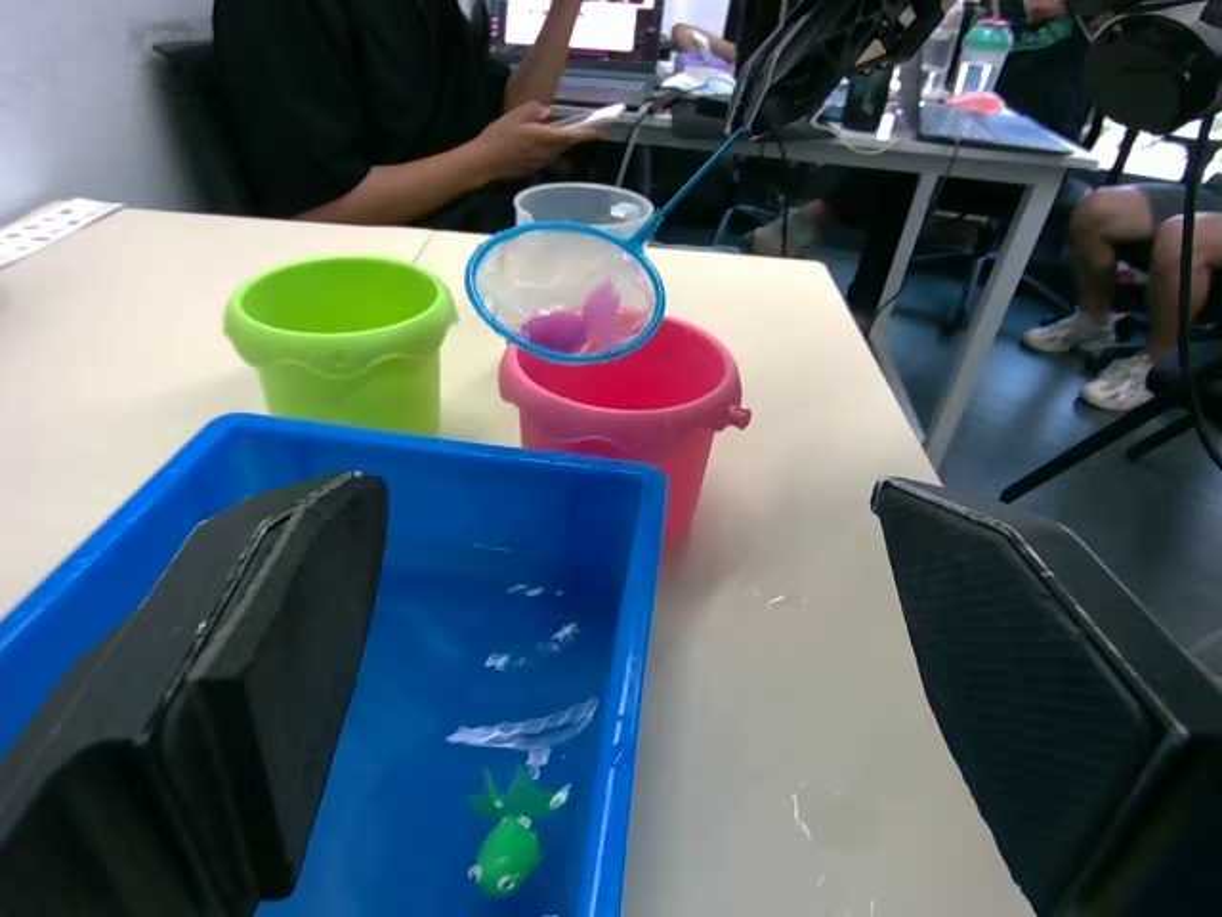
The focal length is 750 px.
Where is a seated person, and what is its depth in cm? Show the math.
Location: (384, 96)
Edge pixels: (228, 115), (547, 115)
Span in the image = 547 - 228 = 319 px
Real span ≈ 39.2 cm
Distance from the camera = focal length · real span / span in the image = 750 · 39.2 / 319 = 92.2 cm
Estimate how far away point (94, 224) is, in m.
0.762
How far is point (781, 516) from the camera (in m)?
0.422
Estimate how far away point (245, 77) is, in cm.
87.7
